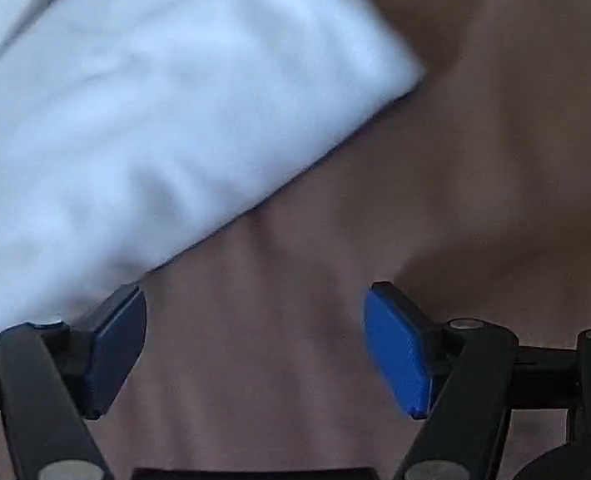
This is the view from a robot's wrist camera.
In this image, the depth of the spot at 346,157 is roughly 17.7cm.
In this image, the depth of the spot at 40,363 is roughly 8.2cm.
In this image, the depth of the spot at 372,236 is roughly 16.3cm.
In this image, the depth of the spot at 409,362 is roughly 10.3cm.
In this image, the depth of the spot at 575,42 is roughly 14.8cm.
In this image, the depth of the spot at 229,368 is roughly 17.2cm.
